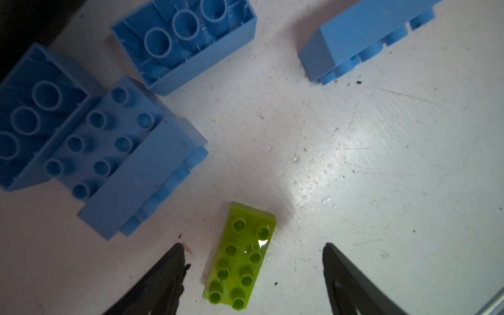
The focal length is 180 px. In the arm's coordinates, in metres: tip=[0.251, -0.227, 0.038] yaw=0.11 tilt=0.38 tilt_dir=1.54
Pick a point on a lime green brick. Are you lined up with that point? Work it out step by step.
Lime green brick: pixel (240, 254)
Going straight down, the gripper lands at: (249, 235)
Error right in the image ≈ -0.006 m
Error up in the image ≈ -0.012 m
Image right, in the arm's axes = (cos(yaw), sin(yaw)) = (cos(0.11), sin(0.11)) = (0.994, 0.110)
Image up, in the arm's axes = (-sin(yaw), cos(yaw)) = (-0.110, 0.994)
Move = error right * image right + error up * image up = -0.006 * (0.994, 0.110) + (-0.012) * (-0.110, 0.994) = (-0.005, -0.013) m
New position = tip + move = (0.251, -0.227) + (-0.005, -0.013) = (0.246, -0.240) m
Distance to move = sqrt((-0.005)^2 + (-0.013)^2) = 0.014 m
Lined up (within 0.02 m)? 0.014 < 0.02, so yes
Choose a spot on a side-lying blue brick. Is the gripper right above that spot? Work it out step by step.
Side-lying blue brick: pixel (176, 36)
Going straight down, the gripper lands at: (249, 235)
Error right in the image ≈ -0.040 m
Error up in the image ≈ 0.109 m
Image right, in the arm's axes = (cos(yaw), sin(yaw)) = (cos(0.11), sin(0.11)) = (0.994, 0.110)
Image up, in the arm's axes = (-sin(yaw), cos(yaw)) = (-0.110, 0.994)
Move = error right * image right + error up * image up = -0.040 * (0.994, 0.110) + 0.109 * (-0.110, 0.994) = (-0.052, 0.104) m
New position = tip + move = (0.251, -0.227) + (-0.052, 0.104) = (0.199, -0.123) m
Distance to move = sqrt((-0.052)^2 + 0.104^2) = 0.116 m
Lined up (within 0.02 m)? 0.116 >= 0.02, so no
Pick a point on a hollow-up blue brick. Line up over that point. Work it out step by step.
Hollow-up blue brick: pixel (50, 92)
Going straight down, the gripper lands at: (249, 235)
Error right in the image ≈ -0.101 m
Error up in the image ≈ 0.080 m
Image right, in the arm's axes = (cos(yaw), sin(yaw)) = (cos(0.11), sin(0.11)) = (0.994, 0.110)
Image up, in the arm's axes = (-sin(yaw), cos(yaw)) = (-0.110, 0.994)
Move = error right * image right + error up * image up = -0.101 * (0.994, 0.110) + 0.080 * (-0.110, 0.994) = (-0.109, 0.068) m
New position = tip + move = (0.251, -0.227) + (-0.109, 0.068) = (0.142, -0.159) m
Distance to move = sqrt((-0.109)^2 + 0.068^2) = 0.128 m
Lined up to begin with (within 0.02 m)? 0.128 >= 0.02, so no
